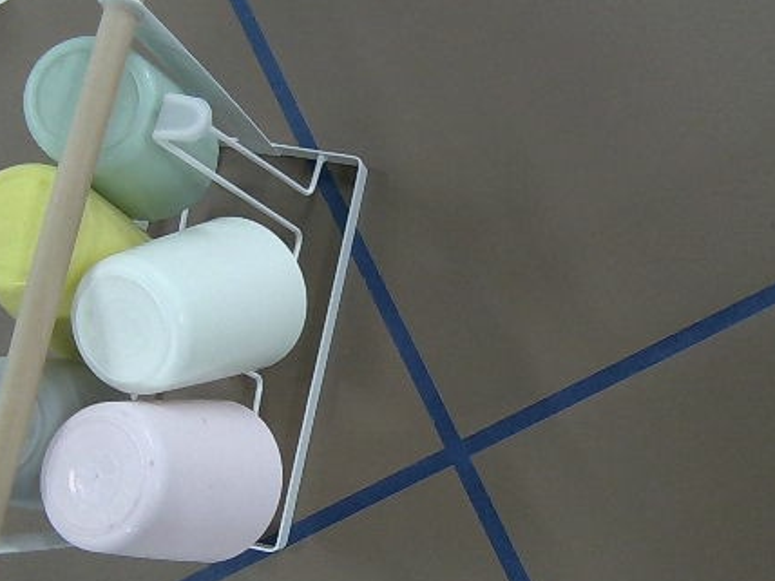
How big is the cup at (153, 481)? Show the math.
Physical size ≈ 10.0 cm
Edges: (42, 481), (281, 481)
Apparent size = 281 - 42 = 239 px
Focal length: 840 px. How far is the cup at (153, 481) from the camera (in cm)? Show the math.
Depth = focal length * physical size / apparent size = 840 * 10.0 / 239 = 35.1 cm
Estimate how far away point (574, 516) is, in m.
0.444
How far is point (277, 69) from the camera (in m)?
0.516
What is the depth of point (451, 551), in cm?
45.2
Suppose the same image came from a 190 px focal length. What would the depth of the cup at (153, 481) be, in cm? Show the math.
Depth = focal length * physical size / apparent size = 190 * 10.0 / 239 = 7.9 cm
